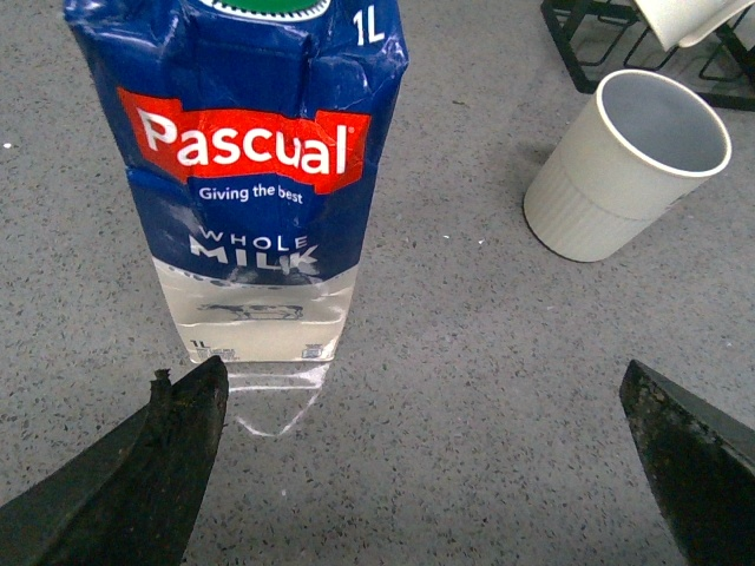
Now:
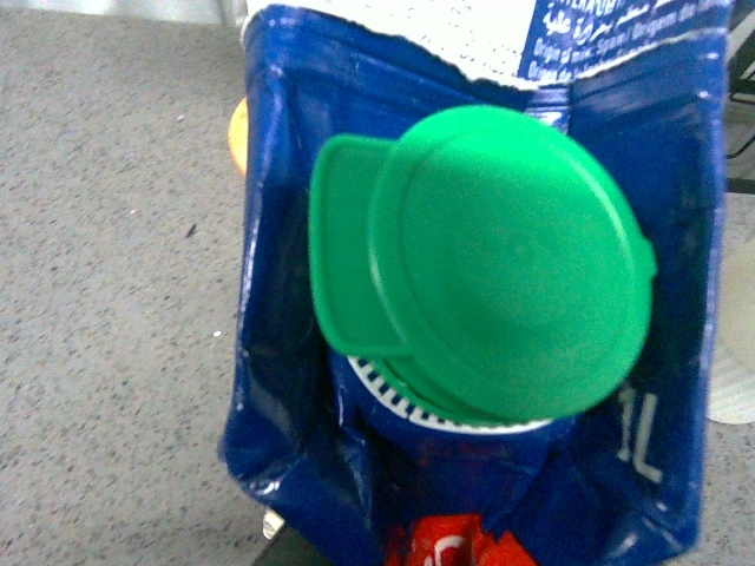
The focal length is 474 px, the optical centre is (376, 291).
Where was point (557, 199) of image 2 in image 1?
out of view
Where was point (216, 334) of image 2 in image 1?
hidden
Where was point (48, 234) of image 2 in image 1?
out of view
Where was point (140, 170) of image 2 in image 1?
[57, 66]
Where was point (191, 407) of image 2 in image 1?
[129, 261]
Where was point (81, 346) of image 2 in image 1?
[17, 215]
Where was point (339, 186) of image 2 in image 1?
out of view
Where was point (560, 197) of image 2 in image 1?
out of view
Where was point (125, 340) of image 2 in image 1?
[60, 209]
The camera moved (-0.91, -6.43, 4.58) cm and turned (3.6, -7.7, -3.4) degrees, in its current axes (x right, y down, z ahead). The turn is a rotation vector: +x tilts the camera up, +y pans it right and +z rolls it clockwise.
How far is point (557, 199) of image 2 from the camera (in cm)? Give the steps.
In image 1: out of view, so can't triangulate
Depth ≈ 6.2 cm
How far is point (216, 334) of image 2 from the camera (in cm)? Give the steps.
In image 1: hidden, so can't triangulate
Depth ≈ 25.3 cm
